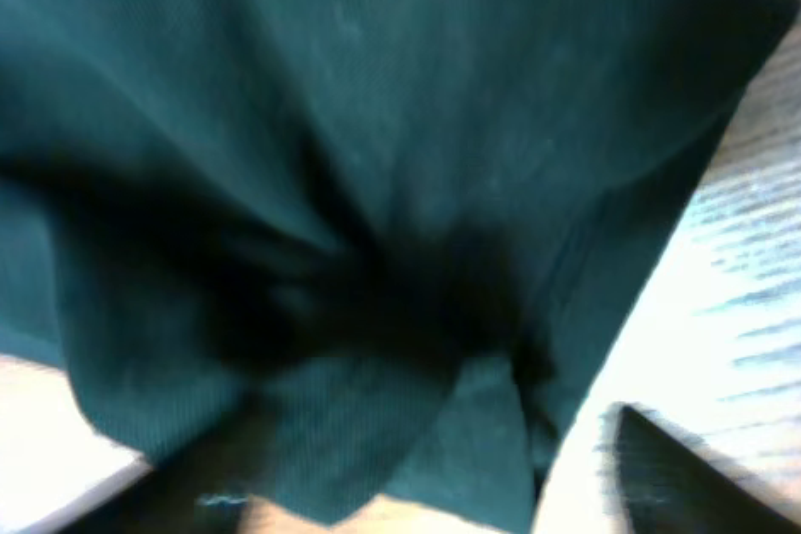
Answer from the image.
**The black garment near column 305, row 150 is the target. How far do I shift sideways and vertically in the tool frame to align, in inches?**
Left by 1.2 inches / up by 1.4 inches.

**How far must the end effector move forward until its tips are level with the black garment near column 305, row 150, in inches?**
About 1.9 inches.

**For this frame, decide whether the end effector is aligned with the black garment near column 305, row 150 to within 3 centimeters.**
No.

